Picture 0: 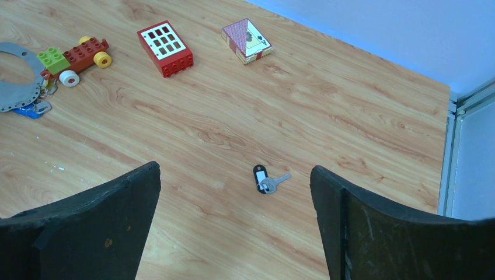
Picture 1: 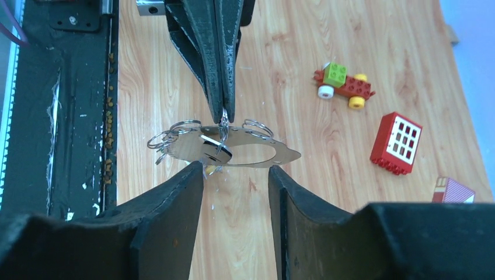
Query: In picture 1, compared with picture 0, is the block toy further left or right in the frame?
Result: Right
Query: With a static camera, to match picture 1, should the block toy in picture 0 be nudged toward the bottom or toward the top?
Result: Toward the bottom
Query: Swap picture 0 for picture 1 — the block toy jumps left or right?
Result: Right
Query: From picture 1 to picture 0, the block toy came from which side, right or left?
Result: Right
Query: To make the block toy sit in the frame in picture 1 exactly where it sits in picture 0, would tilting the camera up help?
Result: No
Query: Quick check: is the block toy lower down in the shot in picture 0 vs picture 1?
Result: No
